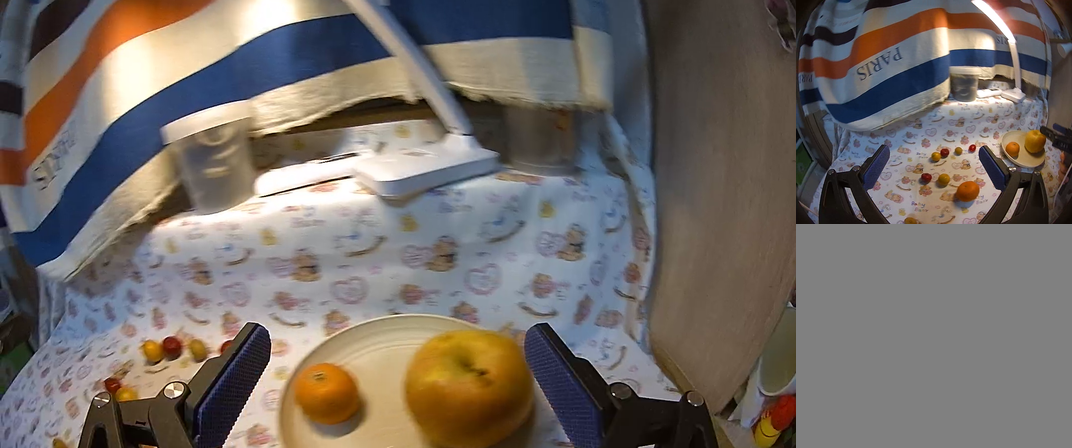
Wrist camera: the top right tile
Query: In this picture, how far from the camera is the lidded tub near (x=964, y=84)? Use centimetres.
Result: 29.3 centimetres
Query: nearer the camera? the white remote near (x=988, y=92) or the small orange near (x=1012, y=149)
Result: the small orange
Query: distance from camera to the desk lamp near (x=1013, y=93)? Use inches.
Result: 12.3 inches
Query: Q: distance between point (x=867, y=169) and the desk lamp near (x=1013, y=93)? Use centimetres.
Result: 45.1 centimetres
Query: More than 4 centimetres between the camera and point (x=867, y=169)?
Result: yep
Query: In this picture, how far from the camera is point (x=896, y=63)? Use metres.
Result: 0.221 metres
